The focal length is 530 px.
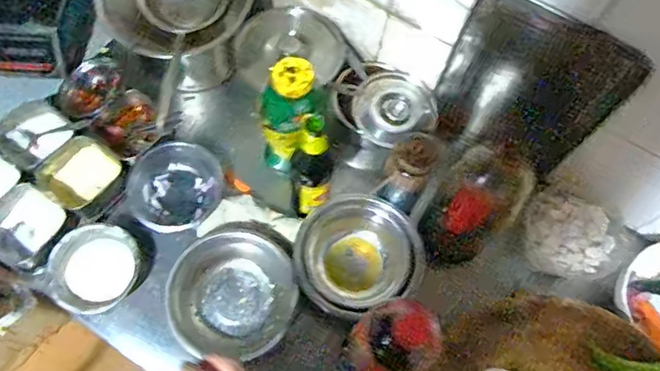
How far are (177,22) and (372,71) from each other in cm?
33.5

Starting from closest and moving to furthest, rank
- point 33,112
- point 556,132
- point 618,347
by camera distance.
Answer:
point 618,347 → point 556,132 → point 33,112

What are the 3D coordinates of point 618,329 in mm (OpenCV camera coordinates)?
(376, 189, 714)

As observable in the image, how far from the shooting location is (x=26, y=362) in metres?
1.579

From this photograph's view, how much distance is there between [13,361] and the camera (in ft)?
5.035

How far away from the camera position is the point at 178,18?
2.978 ft

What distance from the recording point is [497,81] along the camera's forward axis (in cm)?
87.2

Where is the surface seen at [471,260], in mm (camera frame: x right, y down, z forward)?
(222, 118, 851)

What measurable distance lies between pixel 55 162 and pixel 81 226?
127 mm

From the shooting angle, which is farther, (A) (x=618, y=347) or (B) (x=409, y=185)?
(B) (x=409, y=185)

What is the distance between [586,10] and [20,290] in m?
1.442

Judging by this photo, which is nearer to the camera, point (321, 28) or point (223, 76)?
point (321, 28)

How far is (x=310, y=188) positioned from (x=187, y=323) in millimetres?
261

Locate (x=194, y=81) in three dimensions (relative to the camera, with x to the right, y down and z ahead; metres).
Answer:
(-0.247, -0.189, 0.945)

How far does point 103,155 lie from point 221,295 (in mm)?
316

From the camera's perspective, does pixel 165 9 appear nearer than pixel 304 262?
No

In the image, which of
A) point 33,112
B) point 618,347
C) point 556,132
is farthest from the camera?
point 33,112

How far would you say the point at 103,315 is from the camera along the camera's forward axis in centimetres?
77.7

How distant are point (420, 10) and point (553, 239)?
399mm

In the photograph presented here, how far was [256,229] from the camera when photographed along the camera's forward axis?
0.832 m

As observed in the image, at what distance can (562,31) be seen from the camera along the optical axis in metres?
0.721

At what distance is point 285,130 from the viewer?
29.82 inches

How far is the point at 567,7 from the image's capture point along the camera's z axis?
0.634 metres
